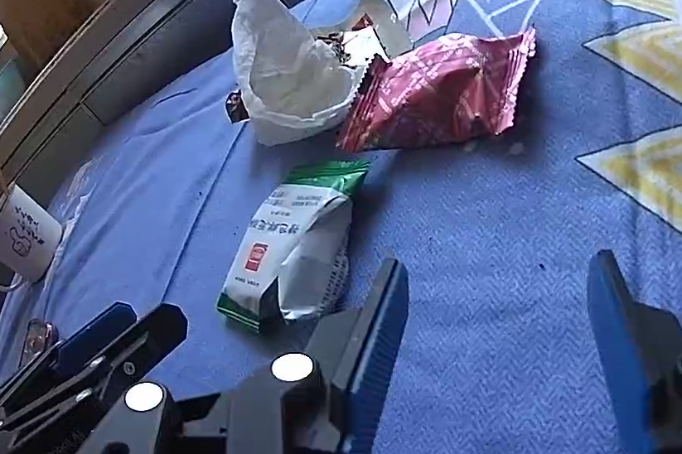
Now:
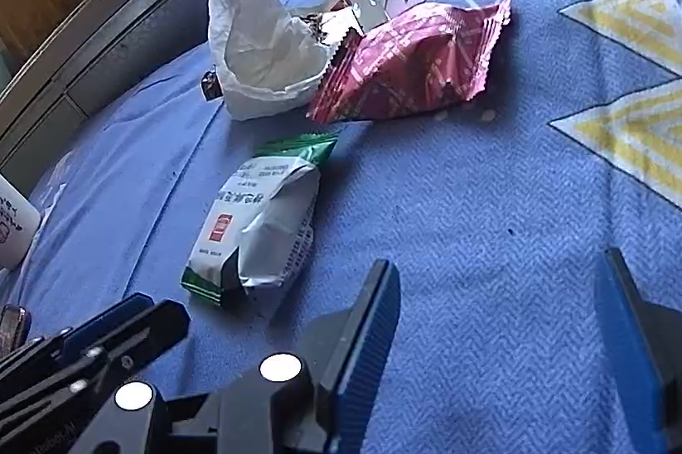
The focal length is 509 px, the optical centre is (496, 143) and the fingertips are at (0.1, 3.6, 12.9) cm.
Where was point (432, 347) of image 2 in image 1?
[470, 376]
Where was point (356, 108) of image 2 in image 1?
[386, 137]
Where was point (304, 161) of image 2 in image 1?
[337, 193]
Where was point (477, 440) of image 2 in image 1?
out of view
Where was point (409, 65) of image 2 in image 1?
[438, 97]
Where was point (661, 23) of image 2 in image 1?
out of view
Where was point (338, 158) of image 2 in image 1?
[369, 187]
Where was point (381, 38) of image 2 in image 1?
[408, 68]
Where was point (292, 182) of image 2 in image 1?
[327, 214]
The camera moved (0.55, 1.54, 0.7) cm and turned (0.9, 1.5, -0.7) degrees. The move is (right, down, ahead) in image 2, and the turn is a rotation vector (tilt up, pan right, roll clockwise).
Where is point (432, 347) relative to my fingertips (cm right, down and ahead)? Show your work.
Match in image 1: (470, 376)
Lens distortion: too large to triangulate
Depth by eye ≈ 13.4 cm
Right of the camera ≈ -1.8 cm
Down from the camera ≈ 5.7 cm
From the fingertips = (right, down, depth) - fingertips = (-1.8, 5.7, 13.4) - (0.1, 3.6, 12.9) = (-1.9, 2.1, 0.5) cm
If I closed now, would that point be between the fingertips? no
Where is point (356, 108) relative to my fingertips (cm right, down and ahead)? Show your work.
Match in image 1: (386, 137)
Lens distortion: small
Without the rotation = (386, 137) rotated by (-0.9, -1.5, 0.7) degrees = (372, 144)
Parallax in y = 144 - 108 = 36 px
Pixels from centre = 144 - 143 = 1 px
Depth = (focal length × move down - pixels from centre × move ahead) / parallax = (509 × 1.54 - 1 × 0.7) / 36 = (783.86 - 0.7) / 36 = 783.16 / 36 = 21.8 cm
Right of the camera ≈ -6.2 cm
Down from the camera ≈ -1.6 cm
From the fingertips = (right, down, depth) - fingertips = (-6.2, -1.6, 21.8) - (0.1, 3.6, 12.9) = (-6.3, -5.2, 8.9) cm
If I closed now, would that point be between the fingertips? no
